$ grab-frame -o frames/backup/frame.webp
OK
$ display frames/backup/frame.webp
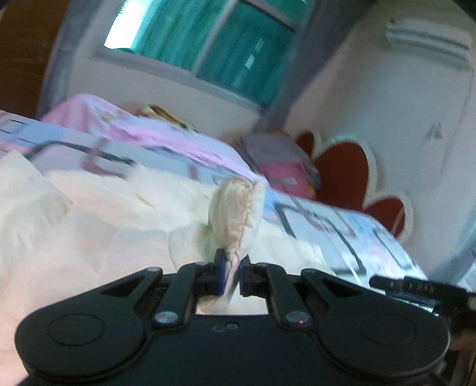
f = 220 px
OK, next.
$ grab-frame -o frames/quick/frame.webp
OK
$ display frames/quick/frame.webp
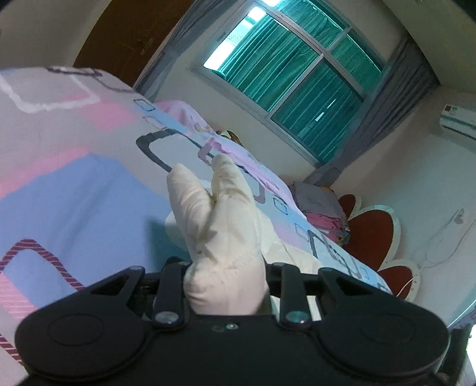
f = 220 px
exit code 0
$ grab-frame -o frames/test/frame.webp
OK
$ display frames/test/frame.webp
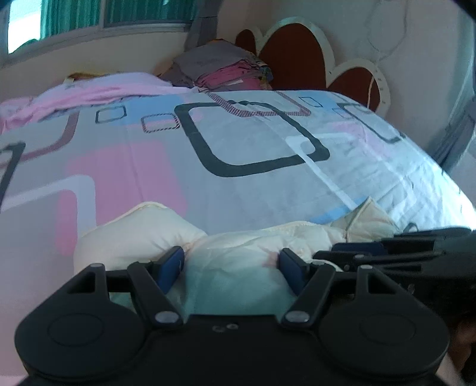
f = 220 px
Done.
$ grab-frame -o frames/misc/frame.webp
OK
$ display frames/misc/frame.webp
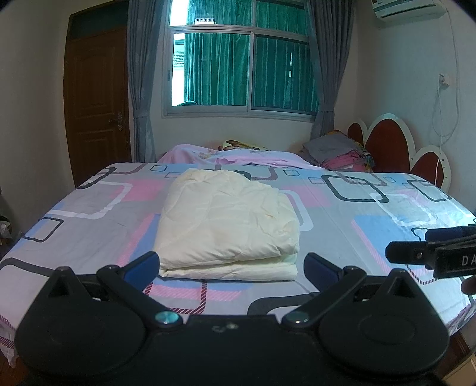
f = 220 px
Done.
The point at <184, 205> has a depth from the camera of 43 cm.
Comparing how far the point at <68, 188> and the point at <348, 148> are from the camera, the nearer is the point at <348, 148>.
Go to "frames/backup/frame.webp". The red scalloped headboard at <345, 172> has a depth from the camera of 150 cm.
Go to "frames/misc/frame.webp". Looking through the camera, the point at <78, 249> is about 39 cm away.
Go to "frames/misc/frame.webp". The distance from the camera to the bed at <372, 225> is 57 cm.
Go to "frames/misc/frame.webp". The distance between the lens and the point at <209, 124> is 212 cm.
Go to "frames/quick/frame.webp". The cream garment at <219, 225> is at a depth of 11 cm.
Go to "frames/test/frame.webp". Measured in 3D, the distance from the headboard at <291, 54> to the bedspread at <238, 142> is 129 cm.
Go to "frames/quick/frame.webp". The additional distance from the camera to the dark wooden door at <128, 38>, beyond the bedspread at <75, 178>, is 122 cm.
